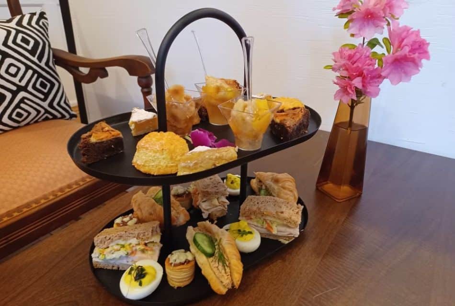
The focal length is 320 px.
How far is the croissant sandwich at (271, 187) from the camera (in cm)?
79.3
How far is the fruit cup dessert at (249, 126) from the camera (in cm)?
61.6
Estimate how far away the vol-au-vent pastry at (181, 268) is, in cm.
55.6
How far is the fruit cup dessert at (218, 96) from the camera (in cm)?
71.3
